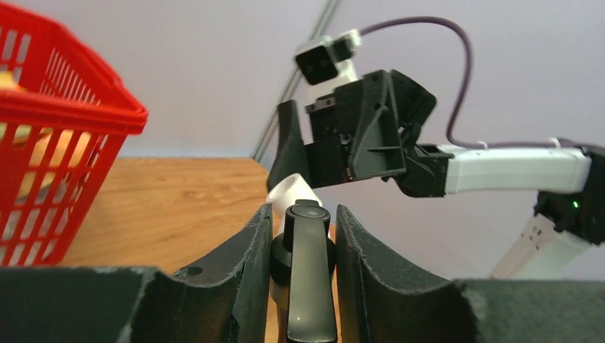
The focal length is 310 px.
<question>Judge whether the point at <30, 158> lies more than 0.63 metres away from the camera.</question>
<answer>No.</answer>
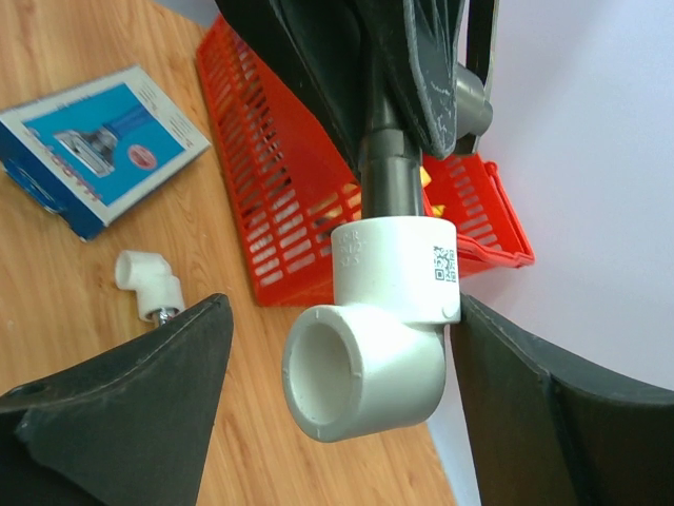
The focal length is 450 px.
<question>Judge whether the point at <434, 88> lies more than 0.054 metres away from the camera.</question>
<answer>Yes.</answer>
